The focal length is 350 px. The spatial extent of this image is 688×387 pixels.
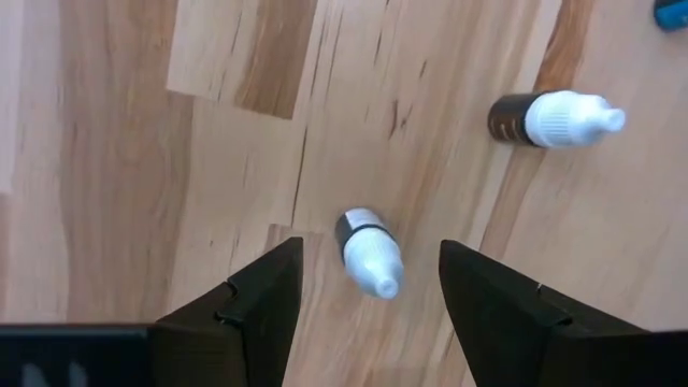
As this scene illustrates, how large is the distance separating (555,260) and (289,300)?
133mm

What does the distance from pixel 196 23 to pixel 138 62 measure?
2.4 cm

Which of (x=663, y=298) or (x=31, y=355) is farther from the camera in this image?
(x=663, y=298)

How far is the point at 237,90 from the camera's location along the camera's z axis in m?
0.124

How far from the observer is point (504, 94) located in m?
0.139

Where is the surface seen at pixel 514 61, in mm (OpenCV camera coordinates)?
(66, -53, 136)

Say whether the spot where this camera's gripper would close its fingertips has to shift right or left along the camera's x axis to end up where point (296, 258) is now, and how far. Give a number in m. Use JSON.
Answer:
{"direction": "left", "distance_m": 0.023}

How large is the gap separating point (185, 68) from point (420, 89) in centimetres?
8.5

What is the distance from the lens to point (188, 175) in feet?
0.421

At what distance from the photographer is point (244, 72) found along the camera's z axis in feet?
0.403

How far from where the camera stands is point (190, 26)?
117 millimetres

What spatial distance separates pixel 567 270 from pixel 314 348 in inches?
4.84

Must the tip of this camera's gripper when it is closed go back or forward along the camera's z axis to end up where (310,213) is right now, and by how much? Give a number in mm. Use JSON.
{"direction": "forward", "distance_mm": 29}

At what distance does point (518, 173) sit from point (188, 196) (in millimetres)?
134

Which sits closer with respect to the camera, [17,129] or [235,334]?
[235,334]

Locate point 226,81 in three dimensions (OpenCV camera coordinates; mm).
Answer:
(-43, -41, 123)

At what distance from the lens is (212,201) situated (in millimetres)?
132

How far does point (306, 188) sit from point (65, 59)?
0.091 metres

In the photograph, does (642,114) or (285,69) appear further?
(642,114)

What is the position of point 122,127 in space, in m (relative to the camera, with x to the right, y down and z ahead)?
(-0.079, -0.024, 0.121)

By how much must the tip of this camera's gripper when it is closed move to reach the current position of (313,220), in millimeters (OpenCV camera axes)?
(-23, -9, 30)

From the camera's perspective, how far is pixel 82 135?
12.0 centimetres

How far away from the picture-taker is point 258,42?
0.121 m

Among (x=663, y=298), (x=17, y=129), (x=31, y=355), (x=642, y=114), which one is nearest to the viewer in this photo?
(x=31, y=355)

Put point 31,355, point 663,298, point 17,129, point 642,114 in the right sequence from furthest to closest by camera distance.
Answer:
point 663,298 → point 642,114 → point 17,129 → point 31,355

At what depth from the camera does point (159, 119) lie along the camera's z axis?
4.82 inches

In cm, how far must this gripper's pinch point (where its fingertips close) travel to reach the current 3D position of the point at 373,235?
0.7
